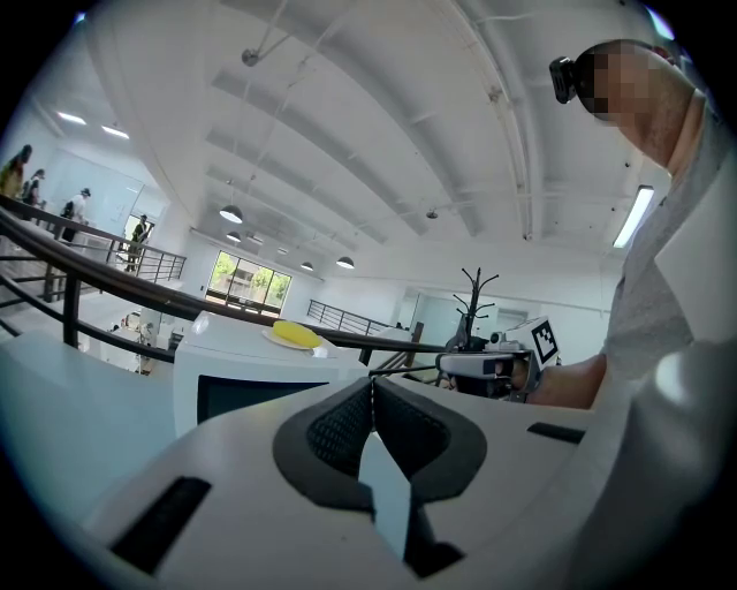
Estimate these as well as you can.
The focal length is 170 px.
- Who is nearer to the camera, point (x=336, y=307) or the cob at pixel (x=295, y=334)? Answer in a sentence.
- Measured from the camera, the closer of point (x=336, y=307) and the cob at pixel (x=295, y=334) is the cob at pixel (x=295, y=334).
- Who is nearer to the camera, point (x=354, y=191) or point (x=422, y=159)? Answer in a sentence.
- Measured from the camera, the closer of point (x=354, y=191) and point (x=422, y=159) is point (x=422, y=159).
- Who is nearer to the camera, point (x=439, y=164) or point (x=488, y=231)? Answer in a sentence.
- Measured from the camera, the closer of point (x=439, y=164) and point (x=488, y=231) is point (x=439, y=164).
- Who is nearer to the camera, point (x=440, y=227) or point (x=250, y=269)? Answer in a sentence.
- Measured from the camera, the closer of point (x=440, y=227) and point (x=250, y=269) is point (x=440, y=227).
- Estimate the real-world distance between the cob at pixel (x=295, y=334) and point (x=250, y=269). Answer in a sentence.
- A straight line from the cob at pixel (x=295, y=334) to point (x=250, y=269) would be 24.4 feet long.
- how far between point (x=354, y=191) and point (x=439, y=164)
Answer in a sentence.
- As the crow flies, point (x=354, y=191) to point (x=439, y=164) is 7.0 feet.
